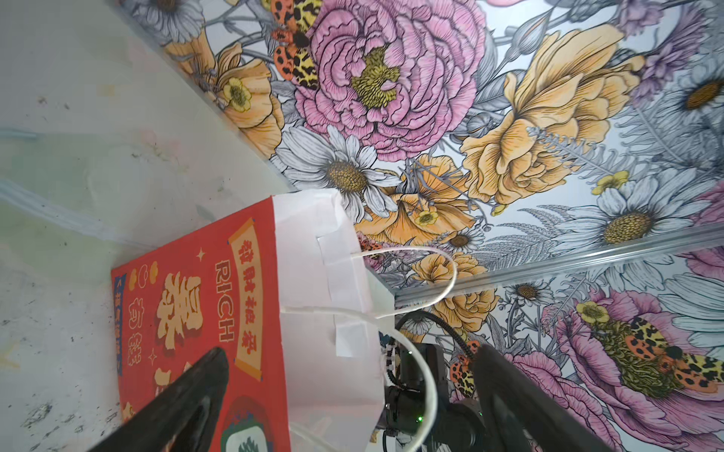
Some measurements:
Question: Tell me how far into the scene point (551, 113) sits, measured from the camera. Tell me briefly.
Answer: 49.3cm.

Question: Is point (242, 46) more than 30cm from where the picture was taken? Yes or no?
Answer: Yes

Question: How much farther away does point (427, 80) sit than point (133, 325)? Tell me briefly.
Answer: Approximately 21.1cm.

